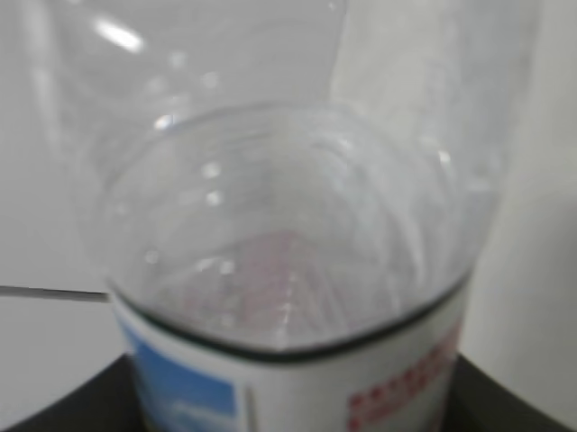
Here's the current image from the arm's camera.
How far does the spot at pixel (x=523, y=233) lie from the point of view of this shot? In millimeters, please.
207mm.

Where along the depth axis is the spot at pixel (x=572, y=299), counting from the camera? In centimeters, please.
17.5cm.

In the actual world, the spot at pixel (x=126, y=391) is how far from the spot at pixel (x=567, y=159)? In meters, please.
0.186m.

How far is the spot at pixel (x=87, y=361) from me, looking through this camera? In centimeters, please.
32.4cm.

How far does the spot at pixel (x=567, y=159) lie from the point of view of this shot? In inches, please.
7.2in.

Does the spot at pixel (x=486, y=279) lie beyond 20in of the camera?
No.

